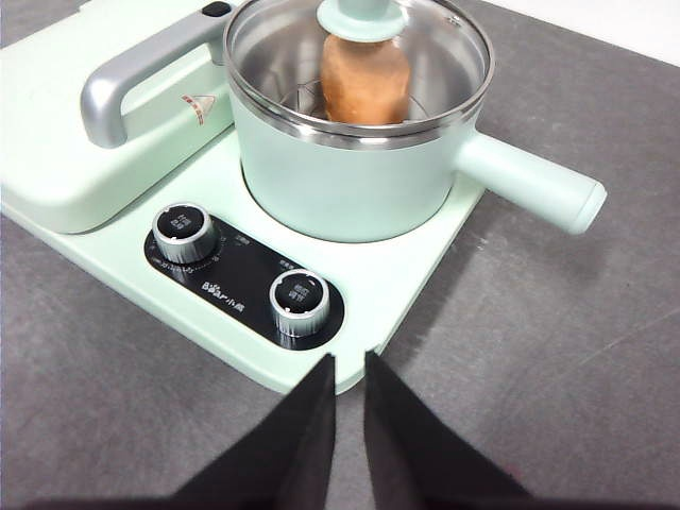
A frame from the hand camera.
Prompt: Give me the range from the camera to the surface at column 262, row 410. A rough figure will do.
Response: 295mm

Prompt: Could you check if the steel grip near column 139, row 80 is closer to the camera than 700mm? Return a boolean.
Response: True

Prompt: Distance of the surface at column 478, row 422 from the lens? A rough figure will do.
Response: 300mm

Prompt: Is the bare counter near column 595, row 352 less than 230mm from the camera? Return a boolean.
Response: False

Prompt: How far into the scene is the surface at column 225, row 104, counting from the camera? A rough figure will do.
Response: 348mm

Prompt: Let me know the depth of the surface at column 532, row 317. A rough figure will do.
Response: 347mm

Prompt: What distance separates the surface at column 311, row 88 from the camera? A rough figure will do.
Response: 347mm

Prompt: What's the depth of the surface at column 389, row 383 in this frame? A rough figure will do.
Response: 102mm

